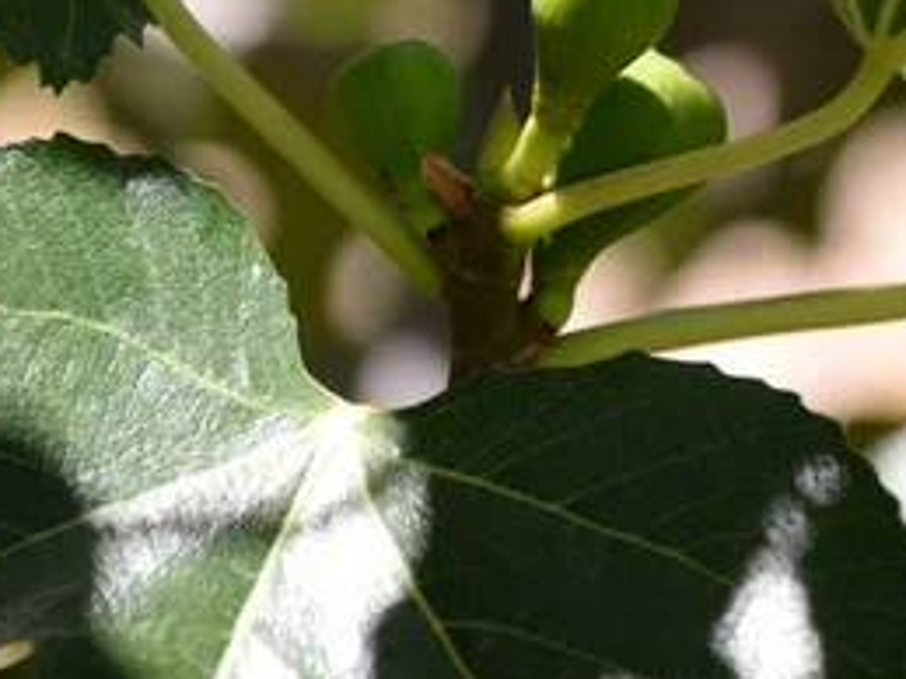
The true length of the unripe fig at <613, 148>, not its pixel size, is 0.040m.
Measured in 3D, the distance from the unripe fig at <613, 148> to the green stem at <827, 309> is 0.039m.
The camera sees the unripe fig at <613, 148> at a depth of 0.500m.
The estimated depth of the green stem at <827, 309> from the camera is 0.510m.
